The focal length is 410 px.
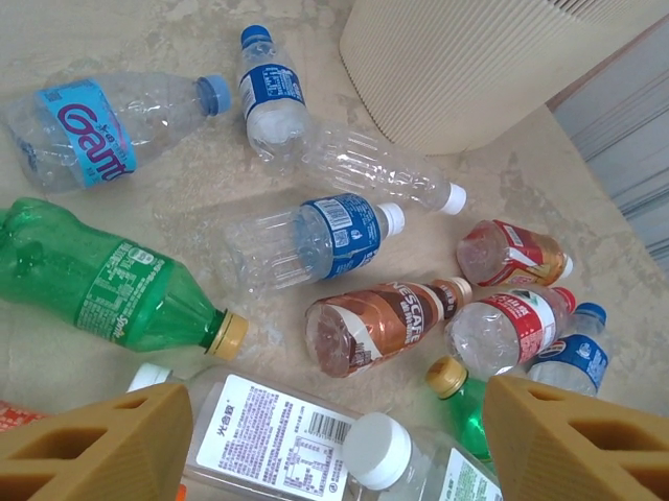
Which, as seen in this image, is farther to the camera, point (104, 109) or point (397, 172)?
point (397, 172)

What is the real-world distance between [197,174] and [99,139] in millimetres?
84

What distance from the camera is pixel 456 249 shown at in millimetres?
429

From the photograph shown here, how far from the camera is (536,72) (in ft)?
1.141

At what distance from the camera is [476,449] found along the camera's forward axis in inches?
12.15

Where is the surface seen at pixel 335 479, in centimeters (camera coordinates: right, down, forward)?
(0.3, 14.3, 25.0)

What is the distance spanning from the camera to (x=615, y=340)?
0.478 metres

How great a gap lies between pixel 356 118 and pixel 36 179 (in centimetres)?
30.8

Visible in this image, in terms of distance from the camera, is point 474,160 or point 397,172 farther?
point 474,160

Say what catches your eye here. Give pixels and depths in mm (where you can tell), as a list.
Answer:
- clear white-capped bottle (377, 450)
- green bottle (95, 283): 226 mm
- brown-labelled bottle (387, 323): 289 mm

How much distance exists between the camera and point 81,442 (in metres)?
0.073

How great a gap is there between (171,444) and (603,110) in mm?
776

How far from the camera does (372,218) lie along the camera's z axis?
321mm

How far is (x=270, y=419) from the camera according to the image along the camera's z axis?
0.825 ft

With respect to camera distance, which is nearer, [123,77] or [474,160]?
[123,77]

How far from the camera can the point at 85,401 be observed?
250 mm

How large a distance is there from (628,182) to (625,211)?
0.158 feet

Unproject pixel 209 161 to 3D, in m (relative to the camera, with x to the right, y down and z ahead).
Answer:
(-0.106, -0.076, 0.357)
